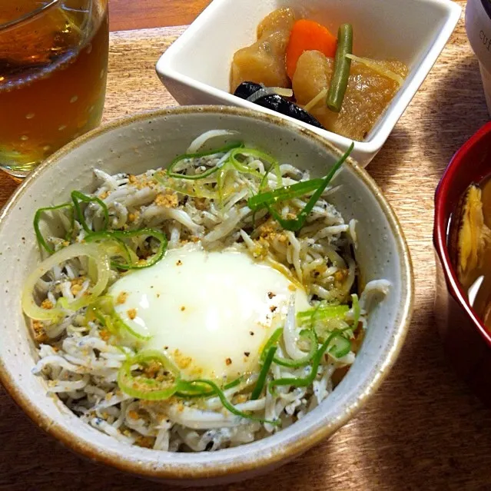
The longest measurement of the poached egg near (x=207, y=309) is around 6.1cm.
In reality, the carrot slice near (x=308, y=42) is 2.1cm wide.
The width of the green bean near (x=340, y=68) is 0.6cm.
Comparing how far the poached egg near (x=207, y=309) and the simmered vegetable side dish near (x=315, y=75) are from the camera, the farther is the simmered vegetable side dish.
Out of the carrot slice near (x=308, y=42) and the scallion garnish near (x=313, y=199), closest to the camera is the scallion garnish.
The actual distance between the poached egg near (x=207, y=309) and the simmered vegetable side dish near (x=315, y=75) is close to 11.5cm.
